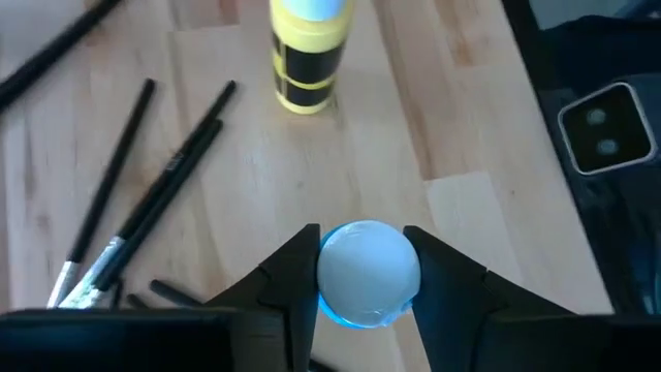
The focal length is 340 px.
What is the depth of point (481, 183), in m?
0.204
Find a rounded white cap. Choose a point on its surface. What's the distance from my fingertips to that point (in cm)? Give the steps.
Where the fingertips would meet: pixel (363, 247), depth ≈ 11.0 cm
Rounded white cap: pixel (368, 265), depth ≈ 8.5 cm
Ahead = object depth - fingertip depth = 8.5 - 11.0 = -2.5 cm
Right of the fingertips ≈ -0.1 cm
Down from the fingertips ≈ 0.0 cm
Total distance = √(ahead² + right² + down²) = √((-2.5)² + (-0.1)² + 0.0²) = 2.5 cm
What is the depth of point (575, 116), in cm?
19.5
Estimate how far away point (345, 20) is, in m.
0.129
